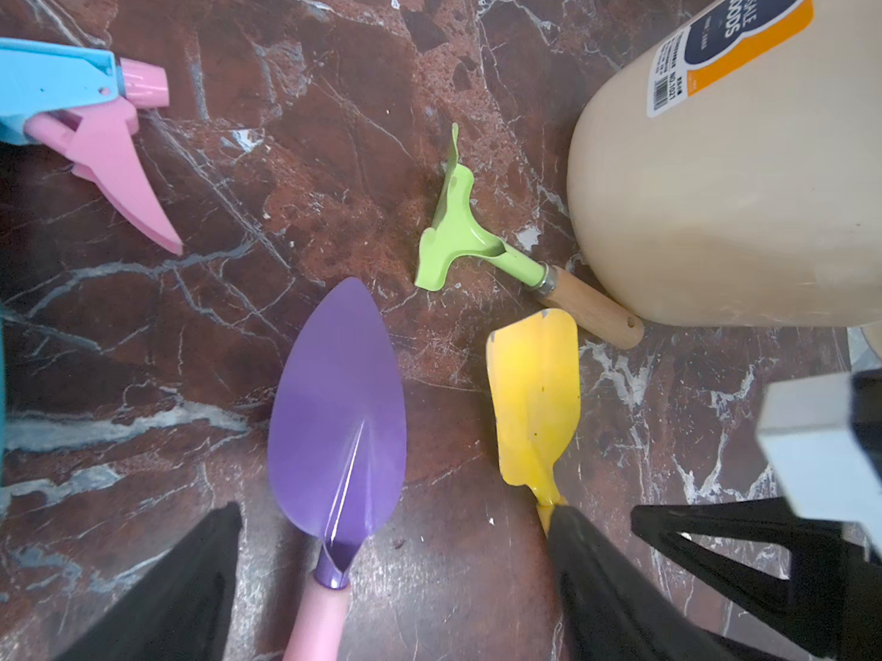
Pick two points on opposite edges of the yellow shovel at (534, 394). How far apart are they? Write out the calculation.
Real size ≈ 11.1 cm
Edge pixels: (530, 316), (542, 523)
Size in the image = √((542 − 530)² + (523 − 316)²) = 207 px
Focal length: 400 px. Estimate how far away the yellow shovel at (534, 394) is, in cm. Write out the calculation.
Depth = focal length × real size / size in the image = 400 × 11.1 / 207 = 21.4 cm
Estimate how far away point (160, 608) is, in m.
0.066
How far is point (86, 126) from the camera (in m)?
0.135
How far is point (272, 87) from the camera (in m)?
0.186
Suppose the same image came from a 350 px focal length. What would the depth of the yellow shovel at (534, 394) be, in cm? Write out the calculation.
Depth = focal length × real size / size in the image = 350 × 11.1 / 207 = 18.8 cm
